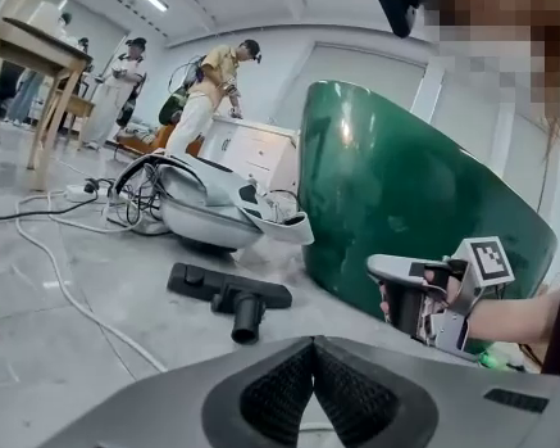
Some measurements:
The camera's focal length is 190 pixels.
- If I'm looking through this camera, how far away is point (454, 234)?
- About 0.40 meters from the camera.
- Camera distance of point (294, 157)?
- I'd say 1.83 meters.
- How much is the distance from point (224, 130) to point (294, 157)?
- roughly 0.78 meters
